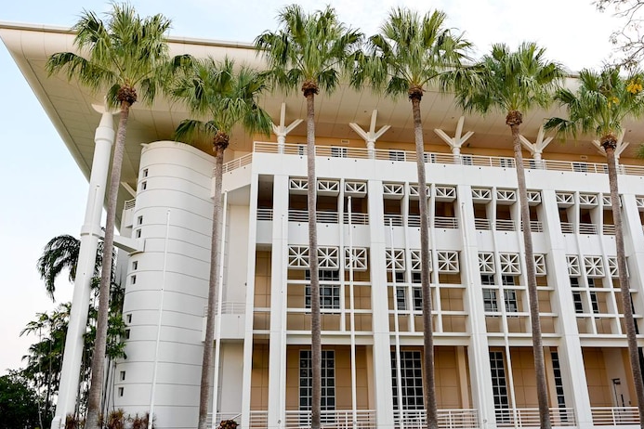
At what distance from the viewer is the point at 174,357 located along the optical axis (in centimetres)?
2194

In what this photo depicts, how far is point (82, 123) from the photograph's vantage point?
25.9 metres

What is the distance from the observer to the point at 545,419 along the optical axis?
54.6 ft

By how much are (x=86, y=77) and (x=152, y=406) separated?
12.4m

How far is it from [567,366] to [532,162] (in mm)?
9914

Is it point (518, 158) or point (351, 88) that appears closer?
point (518, 158)

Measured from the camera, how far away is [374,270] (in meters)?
22.1

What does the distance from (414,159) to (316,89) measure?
1007cm

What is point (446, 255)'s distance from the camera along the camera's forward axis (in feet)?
76.9

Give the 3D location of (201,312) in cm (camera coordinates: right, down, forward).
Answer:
(-543, 441, 2360)

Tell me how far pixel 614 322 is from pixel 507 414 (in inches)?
251

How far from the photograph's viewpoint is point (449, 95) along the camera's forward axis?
80.1ft

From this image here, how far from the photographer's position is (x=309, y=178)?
59.1 ft

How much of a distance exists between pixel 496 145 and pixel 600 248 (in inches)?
309

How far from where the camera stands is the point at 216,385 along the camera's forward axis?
2043 centimetres

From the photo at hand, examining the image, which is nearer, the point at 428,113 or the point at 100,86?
the point at 100,86

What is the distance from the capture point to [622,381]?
82.0 feet

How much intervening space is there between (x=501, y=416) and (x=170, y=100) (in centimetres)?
1939

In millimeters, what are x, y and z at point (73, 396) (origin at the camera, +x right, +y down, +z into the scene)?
(-9228, 6757, 19514)

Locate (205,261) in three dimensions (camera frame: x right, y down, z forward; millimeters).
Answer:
(-5416, 2188, 24489)

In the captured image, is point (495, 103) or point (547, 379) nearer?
point (495, 103)
